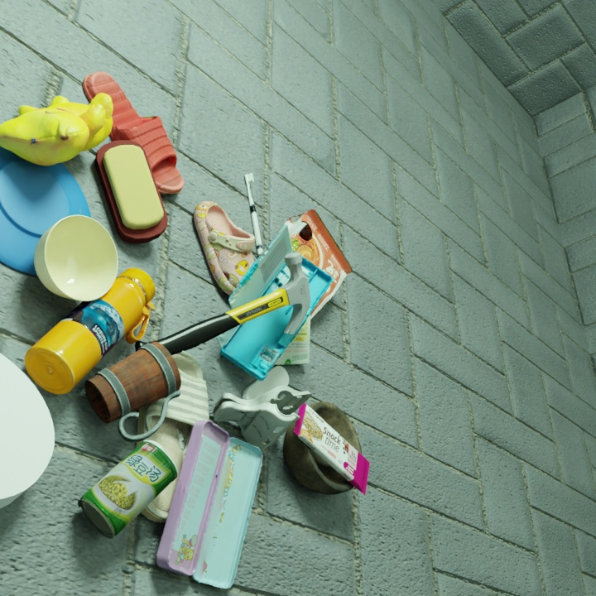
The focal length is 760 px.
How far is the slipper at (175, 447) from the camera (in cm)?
112.1
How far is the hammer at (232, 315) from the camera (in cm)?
120.2
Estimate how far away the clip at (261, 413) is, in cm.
122.7
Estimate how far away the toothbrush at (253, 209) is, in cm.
151.6
